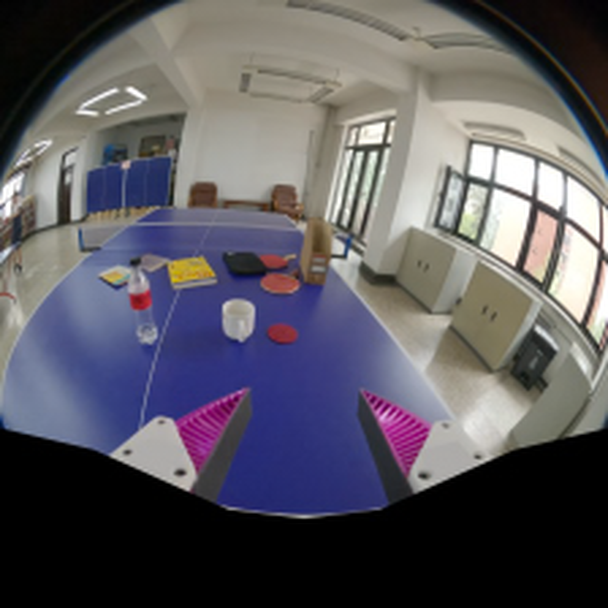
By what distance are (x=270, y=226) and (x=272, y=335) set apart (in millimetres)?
1504

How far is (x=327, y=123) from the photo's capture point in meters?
5.306

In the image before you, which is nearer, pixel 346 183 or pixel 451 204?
pixel 451 204

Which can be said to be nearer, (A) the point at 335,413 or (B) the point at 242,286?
(A) the point at 335,413

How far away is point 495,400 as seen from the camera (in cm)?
151.5

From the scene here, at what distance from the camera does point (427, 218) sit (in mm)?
3275

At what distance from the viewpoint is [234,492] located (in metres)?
0.290

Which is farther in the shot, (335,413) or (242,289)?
(242,289)

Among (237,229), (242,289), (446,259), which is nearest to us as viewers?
(242,289)

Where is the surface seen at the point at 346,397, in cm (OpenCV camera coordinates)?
(10.1, 22.8, 53.7)

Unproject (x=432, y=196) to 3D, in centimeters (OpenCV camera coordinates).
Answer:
(204.1, -169.1, 309.0)

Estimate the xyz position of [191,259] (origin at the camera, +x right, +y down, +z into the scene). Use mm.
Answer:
(-546, -213, 1043)

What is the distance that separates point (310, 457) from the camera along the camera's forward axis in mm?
386

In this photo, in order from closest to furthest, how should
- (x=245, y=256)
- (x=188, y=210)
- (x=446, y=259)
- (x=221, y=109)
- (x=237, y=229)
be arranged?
(x=245, y=256), (x=237, y=229), (x=188, y=210), (x=446, y=259), (x=221, y=109)

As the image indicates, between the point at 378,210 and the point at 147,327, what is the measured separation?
137.79 inches

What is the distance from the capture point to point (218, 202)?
582.3 centimetres

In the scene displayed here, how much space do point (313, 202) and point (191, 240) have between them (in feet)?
19.186

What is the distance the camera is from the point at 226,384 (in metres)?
0.509

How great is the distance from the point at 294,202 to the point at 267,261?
5369 millimetres

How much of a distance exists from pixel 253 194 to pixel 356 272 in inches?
161.66

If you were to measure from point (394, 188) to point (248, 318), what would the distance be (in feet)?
10.357

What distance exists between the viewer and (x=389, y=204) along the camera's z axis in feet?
10.026

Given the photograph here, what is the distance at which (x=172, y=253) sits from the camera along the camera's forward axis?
1.117 metres
